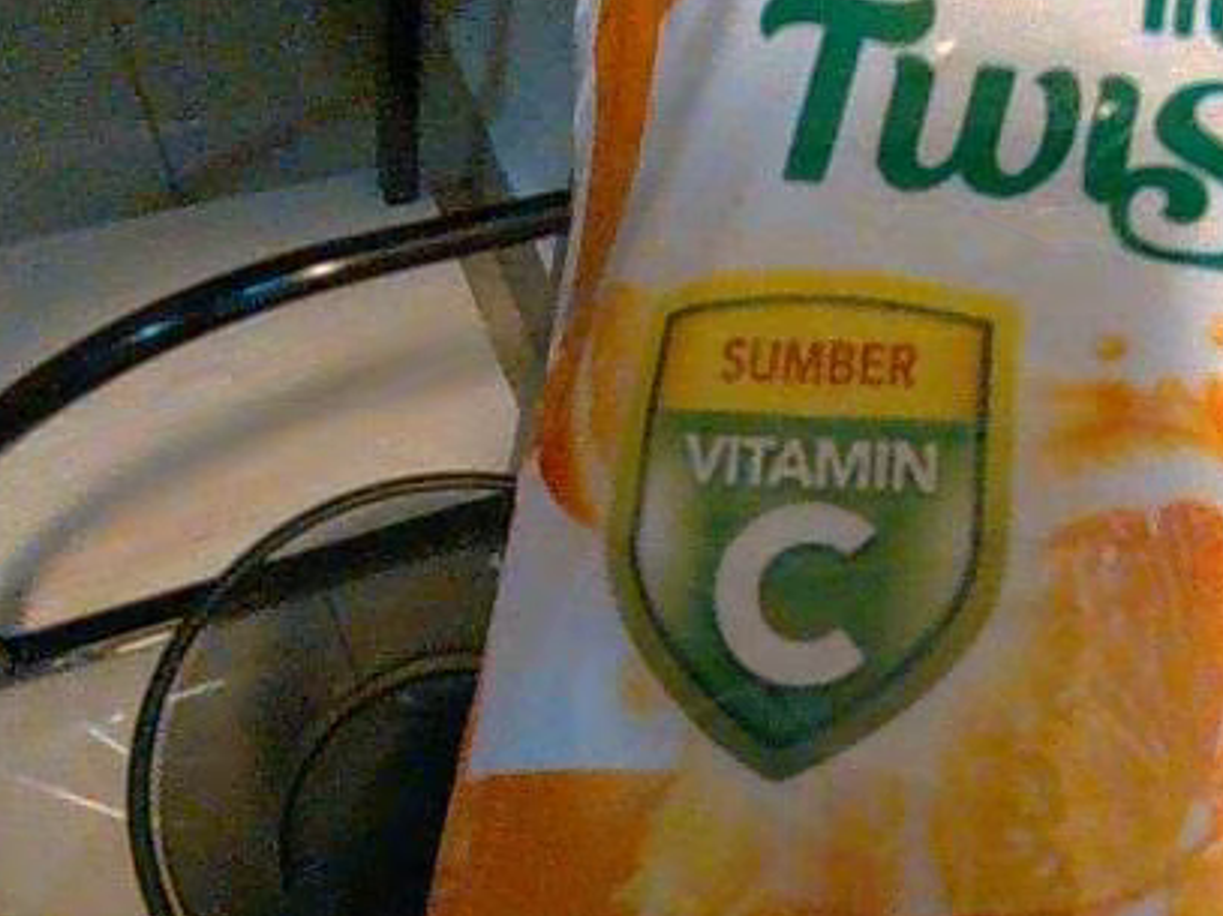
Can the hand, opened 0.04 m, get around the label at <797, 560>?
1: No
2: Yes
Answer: 2
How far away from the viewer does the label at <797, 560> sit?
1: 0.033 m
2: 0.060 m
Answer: 2
